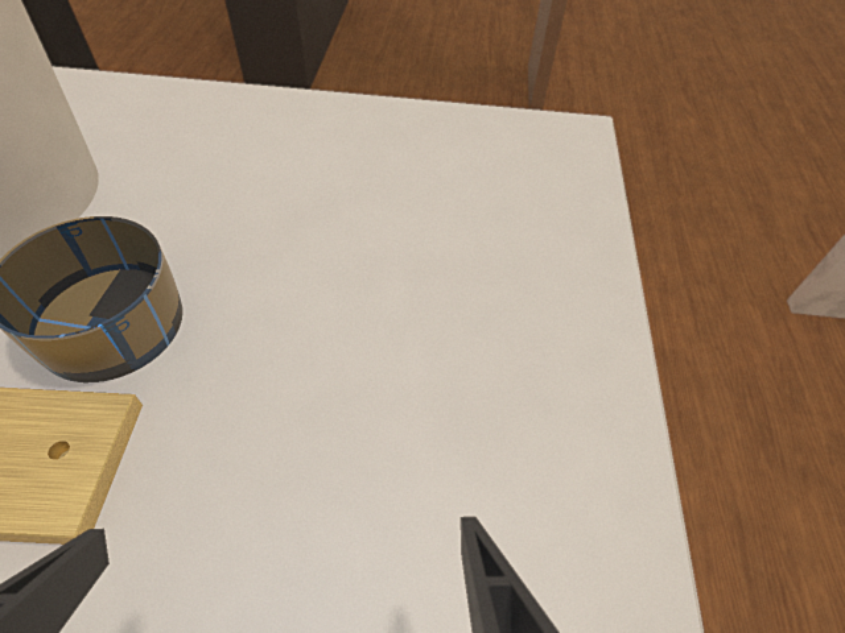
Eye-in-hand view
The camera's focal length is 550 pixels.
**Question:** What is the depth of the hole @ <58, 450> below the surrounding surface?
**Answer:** 0.8 cm

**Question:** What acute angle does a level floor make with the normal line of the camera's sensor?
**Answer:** 52 degrees

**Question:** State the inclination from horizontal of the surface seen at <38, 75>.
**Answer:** 88 degrees

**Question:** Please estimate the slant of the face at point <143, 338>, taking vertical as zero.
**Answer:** 4 degrees

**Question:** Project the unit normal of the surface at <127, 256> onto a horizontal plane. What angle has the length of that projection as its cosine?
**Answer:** 5 degrees

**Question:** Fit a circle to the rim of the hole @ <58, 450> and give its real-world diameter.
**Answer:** 0.7 cm

